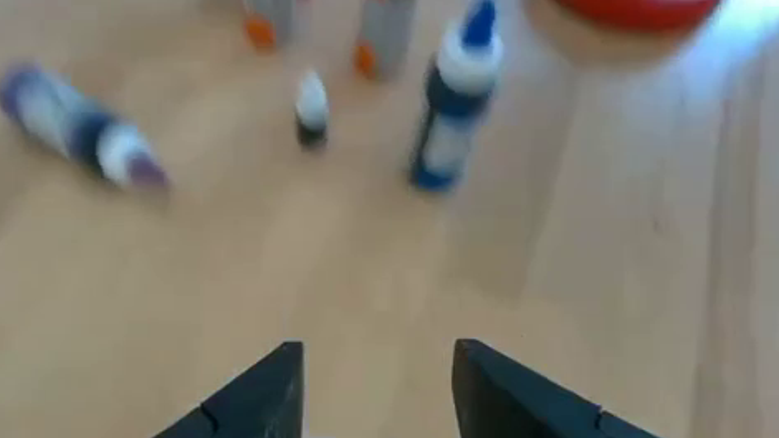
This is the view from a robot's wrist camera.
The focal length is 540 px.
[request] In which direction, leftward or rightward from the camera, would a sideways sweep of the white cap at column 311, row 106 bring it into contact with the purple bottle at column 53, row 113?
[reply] leftward
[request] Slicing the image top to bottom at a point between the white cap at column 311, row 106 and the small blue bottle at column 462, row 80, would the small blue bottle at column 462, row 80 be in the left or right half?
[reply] right
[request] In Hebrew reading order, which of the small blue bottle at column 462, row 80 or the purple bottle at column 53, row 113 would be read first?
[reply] the small blue bottle
